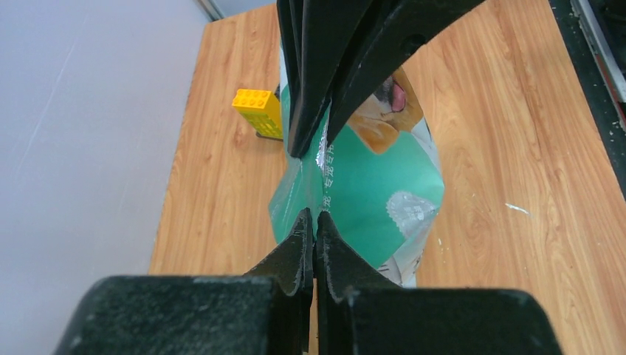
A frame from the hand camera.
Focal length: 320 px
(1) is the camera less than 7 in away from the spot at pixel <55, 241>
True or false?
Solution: false
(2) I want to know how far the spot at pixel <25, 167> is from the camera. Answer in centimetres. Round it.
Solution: Estimated at 41 cm.
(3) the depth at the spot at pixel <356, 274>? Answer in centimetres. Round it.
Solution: Roughly 8 cm from the viewpoint.
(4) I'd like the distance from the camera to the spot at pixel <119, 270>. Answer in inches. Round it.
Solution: Maybe 20 in.
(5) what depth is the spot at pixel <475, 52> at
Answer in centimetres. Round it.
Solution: I'd say 52 cm.
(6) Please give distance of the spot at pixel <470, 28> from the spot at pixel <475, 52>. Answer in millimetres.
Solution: About 55 mm apart.
